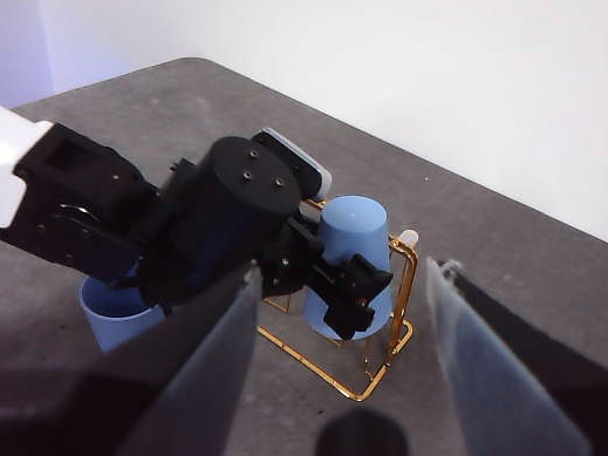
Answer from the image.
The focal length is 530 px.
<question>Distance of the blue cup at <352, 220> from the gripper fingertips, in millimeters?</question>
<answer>219 mm</answer>
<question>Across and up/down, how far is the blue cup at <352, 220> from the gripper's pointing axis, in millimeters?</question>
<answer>2 mm left / 81 mm down</answer>
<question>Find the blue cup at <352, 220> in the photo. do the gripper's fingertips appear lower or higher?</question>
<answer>lower</answer>
